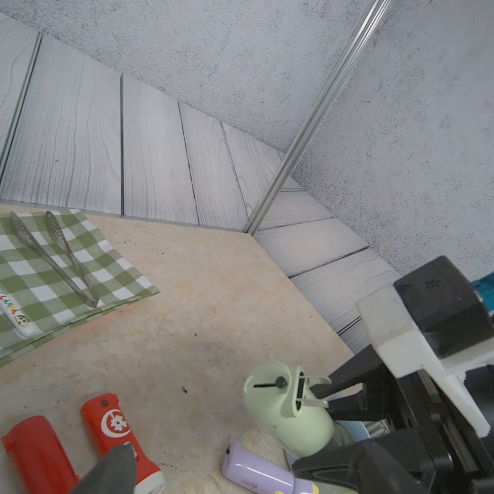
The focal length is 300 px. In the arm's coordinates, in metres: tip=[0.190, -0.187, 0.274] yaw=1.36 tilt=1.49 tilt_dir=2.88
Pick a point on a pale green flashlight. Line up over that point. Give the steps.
Pale green flashlight: at (289, 415)
Going straight down, the gripper lands: below the image
Gap right in the image ~ 0.060 m
Gap up in the image ~ 0.059 m
Image right, in the arm's axes = (cos(yaw), sin(yaw)) = (cos(1.36), sin(1.36)) = (0.209, 0.978)
Image up, in the arm's axes = (-sin(yaw), cos(yaw)) = (-0.978, 0.209)
Move = gap right * image right + gap up * image up = 0.060 * (0.209, 0.978) + 0.059 * (-0.978, 0.209) = (-0.045, 0.071) m
Target = tip + move = (0.190, -0.187) + (-0.045, 0.071) = (0.145, -0.116) m
Distance to move = sqrt((-0.045)**2 + 0.071**2) = 0.084 m
Lined up before the move (within 0.02 m)? 0.084 >= 0.02, so no
